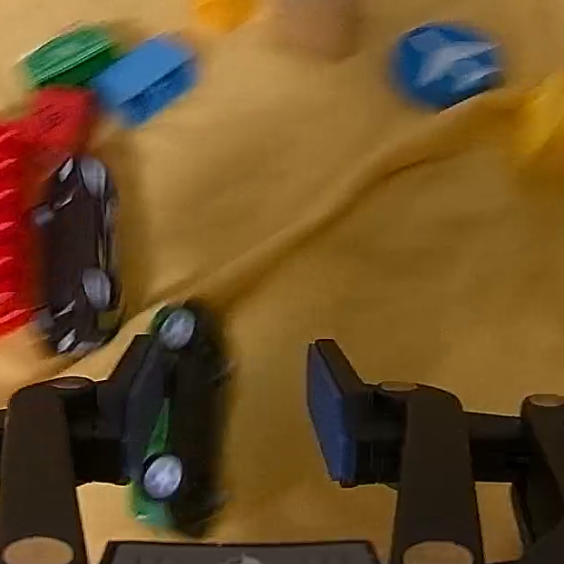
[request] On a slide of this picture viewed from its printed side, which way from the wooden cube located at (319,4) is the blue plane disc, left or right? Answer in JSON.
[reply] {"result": "right"}
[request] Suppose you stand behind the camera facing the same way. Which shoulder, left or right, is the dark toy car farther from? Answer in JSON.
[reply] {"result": "right"}
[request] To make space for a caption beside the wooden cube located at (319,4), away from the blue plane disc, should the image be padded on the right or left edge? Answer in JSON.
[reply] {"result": "left"}
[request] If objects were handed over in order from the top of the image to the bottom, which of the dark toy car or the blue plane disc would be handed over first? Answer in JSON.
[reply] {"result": "the blue plane disc"}
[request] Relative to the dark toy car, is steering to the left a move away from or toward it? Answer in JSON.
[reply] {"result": "toward"}
